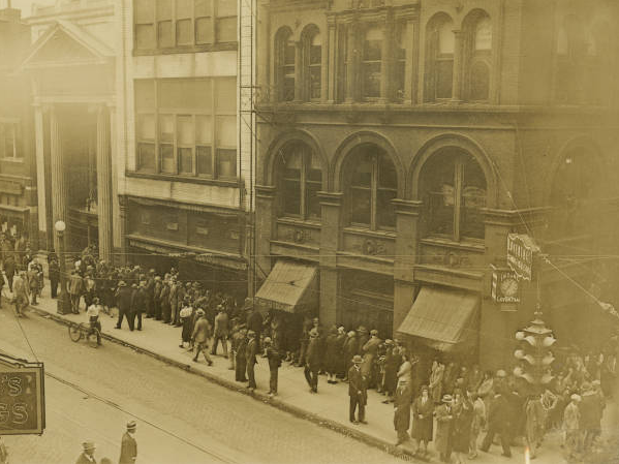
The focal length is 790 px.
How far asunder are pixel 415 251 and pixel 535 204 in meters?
3.66

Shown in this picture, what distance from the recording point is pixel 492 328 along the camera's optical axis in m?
21.3

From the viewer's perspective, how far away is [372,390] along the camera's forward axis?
2202 centimetres

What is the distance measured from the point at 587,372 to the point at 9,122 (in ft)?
100

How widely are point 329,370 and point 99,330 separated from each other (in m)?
8.33

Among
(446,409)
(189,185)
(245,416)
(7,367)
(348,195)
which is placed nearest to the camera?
(7,367)

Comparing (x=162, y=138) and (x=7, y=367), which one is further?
(x=162, y=138)

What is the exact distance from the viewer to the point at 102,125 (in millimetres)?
34012

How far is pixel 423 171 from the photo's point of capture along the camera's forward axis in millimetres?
22658

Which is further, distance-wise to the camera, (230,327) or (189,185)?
(189,185)

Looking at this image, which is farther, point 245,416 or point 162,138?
point 162,138

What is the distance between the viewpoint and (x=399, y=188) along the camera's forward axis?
23.2 metres

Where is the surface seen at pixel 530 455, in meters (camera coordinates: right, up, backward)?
(4.90, -4.94, -17.57)

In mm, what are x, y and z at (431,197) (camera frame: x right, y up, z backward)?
(3514, 983, -22891)

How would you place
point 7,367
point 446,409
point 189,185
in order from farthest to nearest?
point 189,185 → point 446,409 → point 7,367

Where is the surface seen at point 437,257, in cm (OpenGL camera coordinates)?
(365, -74, -2262)

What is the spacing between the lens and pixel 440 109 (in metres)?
21.8

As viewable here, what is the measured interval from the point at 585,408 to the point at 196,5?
65.6 feet

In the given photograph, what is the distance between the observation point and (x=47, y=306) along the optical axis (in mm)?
30951

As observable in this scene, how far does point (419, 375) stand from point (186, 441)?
642 cm

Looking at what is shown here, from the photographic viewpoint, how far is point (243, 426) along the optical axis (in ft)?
64.2

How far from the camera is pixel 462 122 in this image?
21515 mm

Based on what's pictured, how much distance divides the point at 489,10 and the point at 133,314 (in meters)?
15.4
